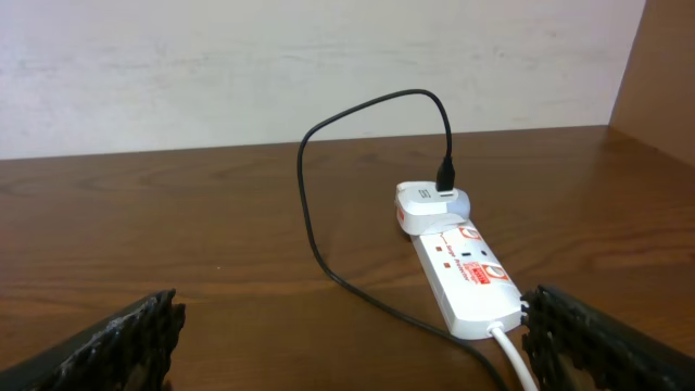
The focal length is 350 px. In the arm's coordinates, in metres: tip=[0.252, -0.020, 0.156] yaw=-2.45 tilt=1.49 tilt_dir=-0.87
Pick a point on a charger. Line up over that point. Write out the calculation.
Charger: at (302, 175)
Spot straight below the gripper: below the image
Offset right in the image: about -0.068 m
Offset up in the image: about 0.373 m
Image right, in the arm's axes = (cos(yaw), sin(yaw)) = (cos(-2.45), sin(-2.45)) = (-0.770, -0.638)
Image up, in the arm's axes = (-sin(yaw), cos(yaw)) = (0.638, -0.770)
Move = offset right * image right + offset up * image up = -0.068 * (-0.770, -0.638) + 0.373 * (0.638, -0.770) = (0.290, -0.244) m
Target = tip + move = (0.252, -0.020) + (0.290, -0.244) = (0.542, -0.264) m
Distance to move = sqrt(0.290^2 + (-0.244)^2) = 0.379 m
Lined up before the move (within 0.02 m)? 0.379 >= 0.02, so no
